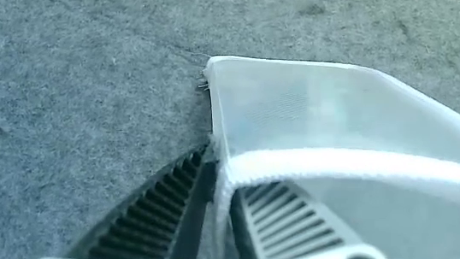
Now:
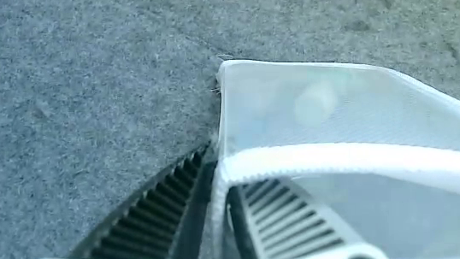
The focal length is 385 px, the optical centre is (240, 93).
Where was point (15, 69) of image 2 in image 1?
out of view
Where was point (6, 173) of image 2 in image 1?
out of view
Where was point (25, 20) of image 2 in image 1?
out of view
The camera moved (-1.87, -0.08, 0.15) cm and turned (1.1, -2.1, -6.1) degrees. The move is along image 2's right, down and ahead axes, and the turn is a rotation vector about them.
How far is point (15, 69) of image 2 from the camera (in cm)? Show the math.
Match in image 1: out of view, so can't triangulate
Estimated depth: about 29.2 cm
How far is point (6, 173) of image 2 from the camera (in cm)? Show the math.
Match in image 1: out of view, so can't triangulate
Estimated depth: about 26.5 cm
